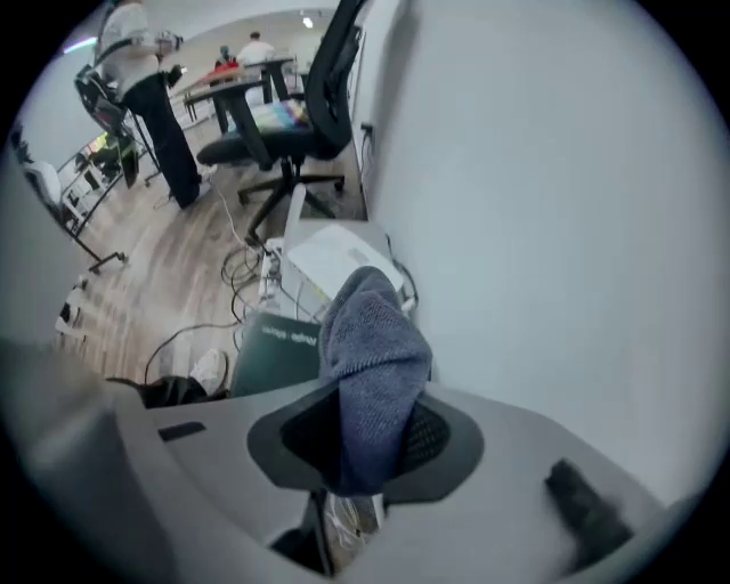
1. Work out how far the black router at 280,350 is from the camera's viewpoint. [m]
The black router at 280,350 sits about 0.186 metres away.
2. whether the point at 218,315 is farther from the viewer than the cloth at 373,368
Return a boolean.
True
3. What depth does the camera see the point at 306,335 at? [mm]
Depth: 201 millimetres.
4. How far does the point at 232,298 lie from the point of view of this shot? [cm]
It's roughly 62.9 centimetres from the lens.
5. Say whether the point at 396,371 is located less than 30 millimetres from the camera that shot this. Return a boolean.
False
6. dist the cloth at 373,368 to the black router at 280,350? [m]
Somewhere around 0.154 metres.
